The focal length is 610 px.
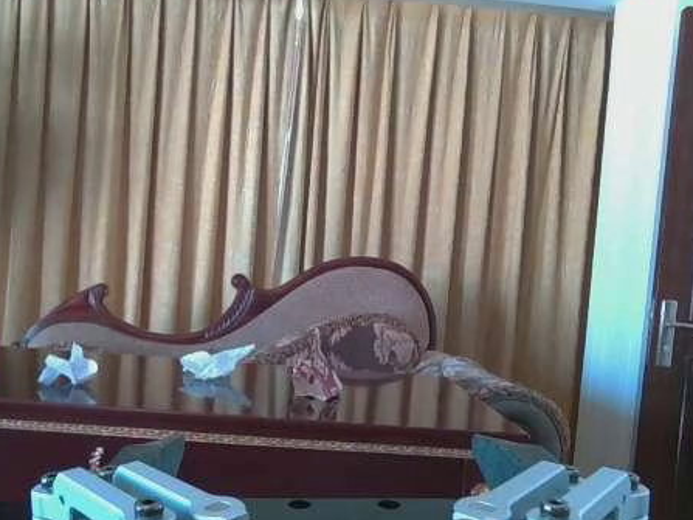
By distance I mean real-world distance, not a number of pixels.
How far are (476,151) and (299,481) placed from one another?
100.05 inches

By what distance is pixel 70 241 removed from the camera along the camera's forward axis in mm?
2870

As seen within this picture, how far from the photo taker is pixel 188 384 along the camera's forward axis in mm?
983

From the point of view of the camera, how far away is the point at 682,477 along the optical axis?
2.181 metres

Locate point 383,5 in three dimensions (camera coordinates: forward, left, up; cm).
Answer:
(309.2, -17.7, 124.3)

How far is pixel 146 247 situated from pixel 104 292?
0.566 metres

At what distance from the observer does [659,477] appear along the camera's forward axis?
7.181 feet

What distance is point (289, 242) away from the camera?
2.975 meters

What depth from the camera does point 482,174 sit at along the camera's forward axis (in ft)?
10.254

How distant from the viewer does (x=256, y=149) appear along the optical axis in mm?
2951

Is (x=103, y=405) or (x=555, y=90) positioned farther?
(x=555, y=90)

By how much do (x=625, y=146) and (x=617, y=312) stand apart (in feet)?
2.223

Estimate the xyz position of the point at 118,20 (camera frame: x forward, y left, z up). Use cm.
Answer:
(290.1, 108.9, 114.0)

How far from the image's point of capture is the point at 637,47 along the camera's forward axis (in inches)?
101.46

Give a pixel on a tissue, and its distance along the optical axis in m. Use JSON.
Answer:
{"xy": [216, 362], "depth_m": 1.061}

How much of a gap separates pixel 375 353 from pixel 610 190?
1.290 meters

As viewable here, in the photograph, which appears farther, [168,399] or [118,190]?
[118,190]
